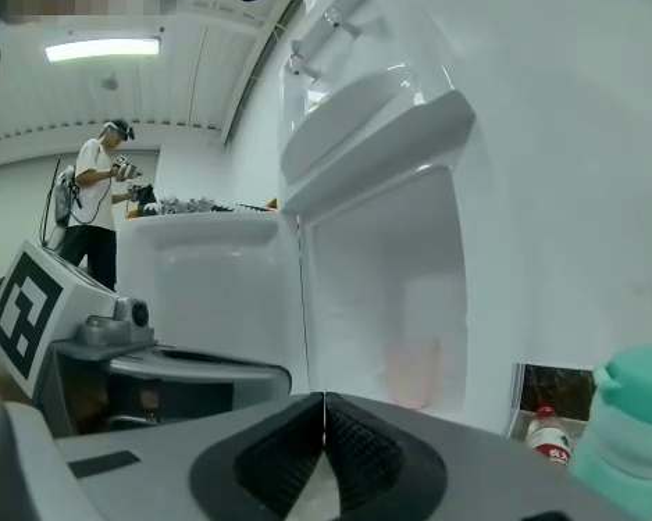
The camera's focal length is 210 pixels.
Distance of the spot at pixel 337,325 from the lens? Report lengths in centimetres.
I'd say 34.0 cm.
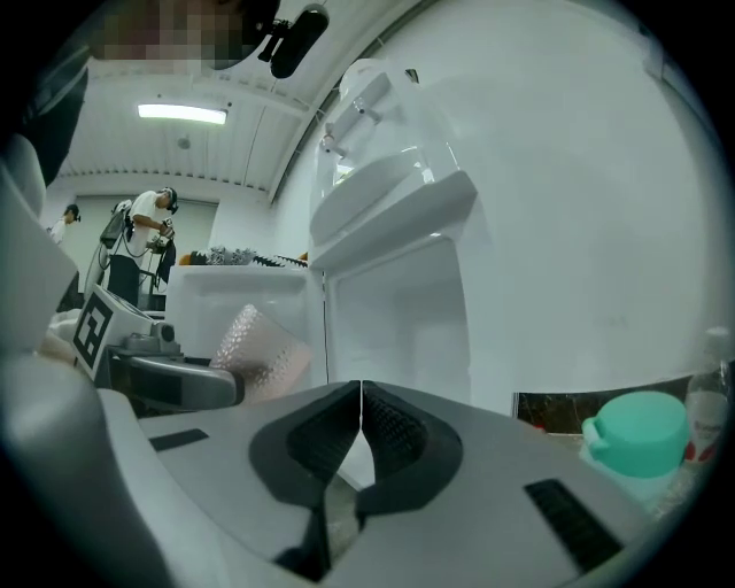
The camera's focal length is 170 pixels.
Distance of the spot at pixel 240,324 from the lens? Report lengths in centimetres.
I'd say 11.2 cm.
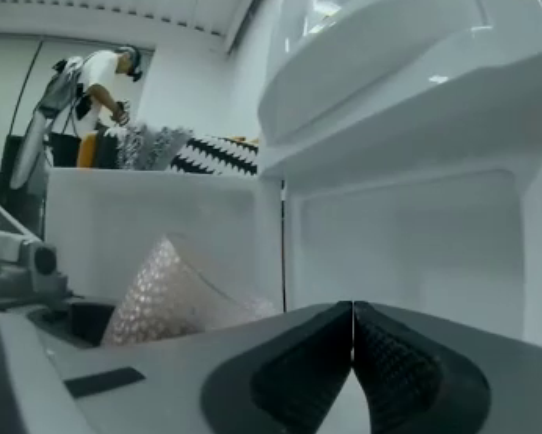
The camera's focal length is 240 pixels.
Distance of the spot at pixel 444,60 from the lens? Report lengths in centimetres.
I'd say 6.7 cm.
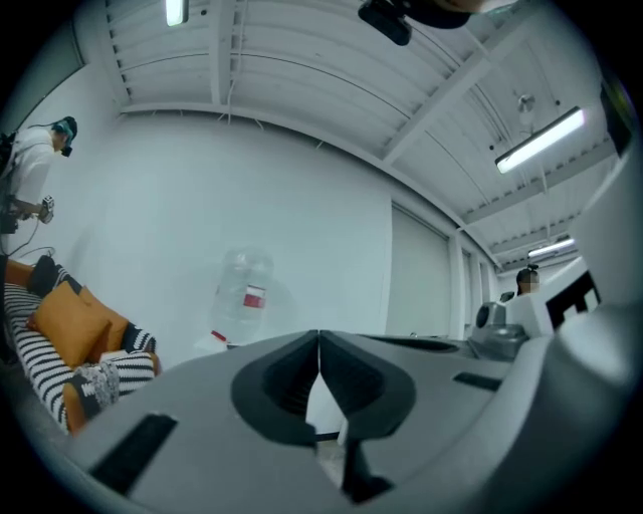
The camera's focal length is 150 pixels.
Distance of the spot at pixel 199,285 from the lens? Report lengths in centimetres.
I'd say 81.2 cm.
